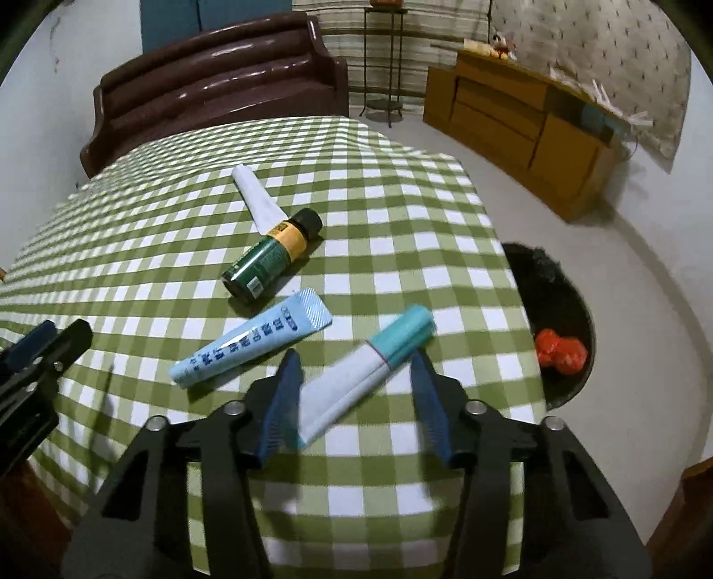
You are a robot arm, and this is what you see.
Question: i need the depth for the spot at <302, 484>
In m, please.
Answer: ~0.090 metres.

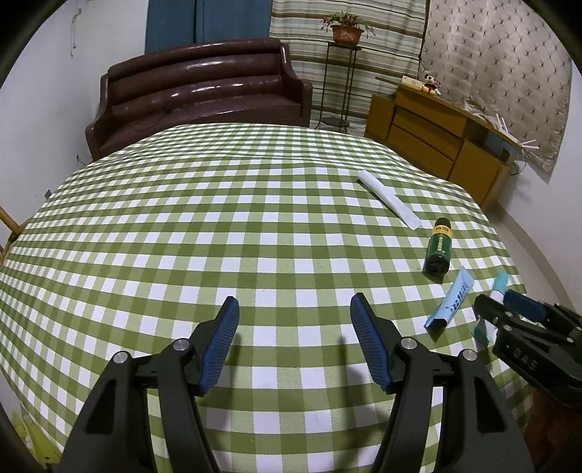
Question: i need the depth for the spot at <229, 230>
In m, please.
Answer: ~0.192 metres.

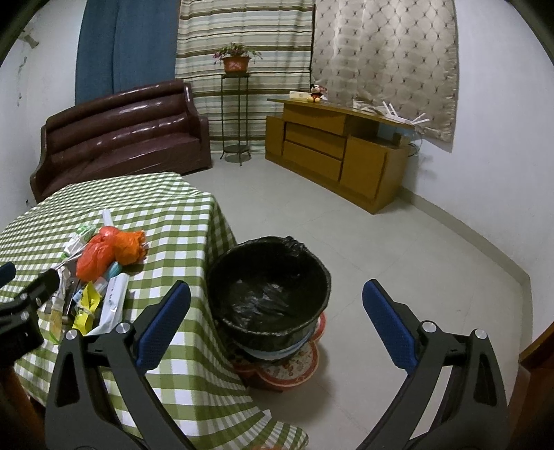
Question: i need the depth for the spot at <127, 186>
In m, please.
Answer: ~0.436 metres.

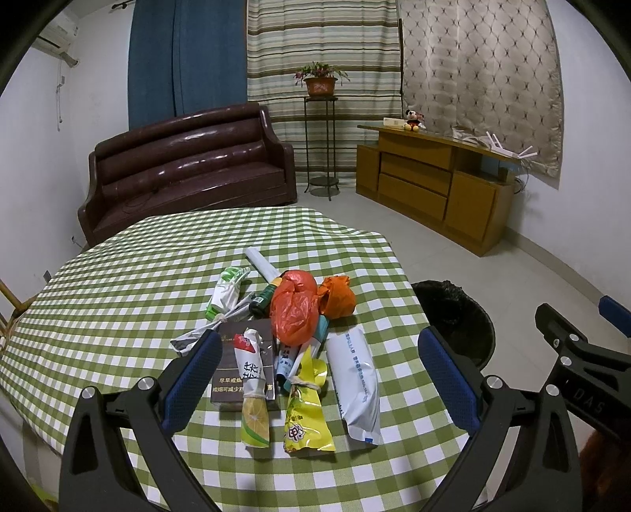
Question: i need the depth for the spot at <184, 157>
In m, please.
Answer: ~1.774 metres.

